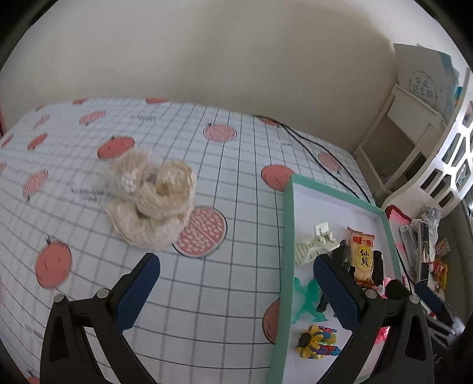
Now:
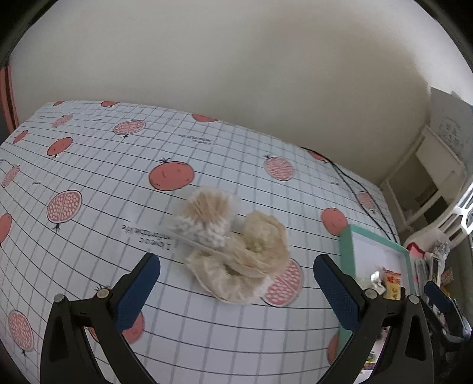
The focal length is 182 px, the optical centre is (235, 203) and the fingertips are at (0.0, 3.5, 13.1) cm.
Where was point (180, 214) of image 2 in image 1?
[109, 171]
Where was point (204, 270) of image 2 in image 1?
[117, 213]
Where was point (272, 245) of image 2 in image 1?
[179, 188]
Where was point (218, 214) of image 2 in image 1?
[134, 165]
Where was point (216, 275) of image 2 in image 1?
[125, 217]
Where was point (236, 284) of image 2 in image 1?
[141, 226]
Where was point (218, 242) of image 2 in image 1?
[129, 188]
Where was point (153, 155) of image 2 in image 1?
[105, 134]
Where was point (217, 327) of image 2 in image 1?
[126, 270]
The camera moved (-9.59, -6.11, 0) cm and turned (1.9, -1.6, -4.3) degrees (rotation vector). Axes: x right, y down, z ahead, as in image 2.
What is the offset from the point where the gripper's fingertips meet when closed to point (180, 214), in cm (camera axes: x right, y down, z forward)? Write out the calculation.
In image 1: (109, 171)
Lens distortion: too large to triangulate
Depth by eye ~ 20.0 cm
Right of the camera ~ -6.2 cm
Down from the camera ~ 1.3 cm
Offset = (right, down, depth) - fingertips = (-6.2, 1.3, 20.0) - (0.0, 3.5, 13.1) = (-6.2, -2.2, 6.9) cm
Would the fingertips close on that exact spot? no
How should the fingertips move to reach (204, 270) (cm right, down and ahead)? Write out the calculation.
In image 1: (117, 213)
Lens distortion: too large to triangulate
Depth by eye ~ 17.5 cm
Right of the camera ~ -3.2 cm
Down from the camera ~ 6.8 cm
Offset = (right, down, depth) - fingertips = (-3.2, 6.8, 17.5) - (0.0, 3.5, 13.1) = (-3.2, 3.3, 4.4) cm
Would the fingertips close on that exact spot? no
